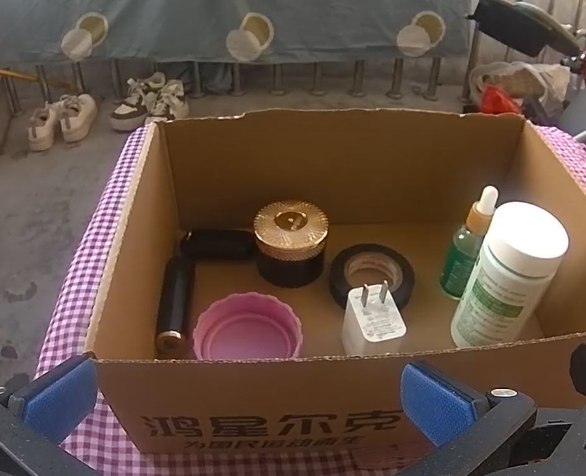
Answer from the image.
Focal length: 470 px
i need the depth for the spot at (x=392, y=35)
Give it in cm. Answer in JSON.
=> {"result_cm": 148.6}
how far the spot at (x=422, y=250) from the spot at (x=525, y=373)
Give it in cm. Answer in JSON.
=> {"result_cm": 19.0}
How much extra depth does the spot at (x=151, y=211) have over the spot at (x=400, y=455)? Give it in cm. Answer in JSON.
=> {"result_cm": 4.6}
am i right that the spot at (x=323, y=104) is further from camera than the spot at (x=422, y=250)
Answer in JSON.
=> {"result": true}
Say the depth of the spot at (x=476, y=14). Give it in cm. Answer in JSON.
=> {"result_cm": 108.3}
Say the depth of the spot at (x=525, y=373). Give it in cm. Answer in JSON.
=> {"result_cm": 21.8}
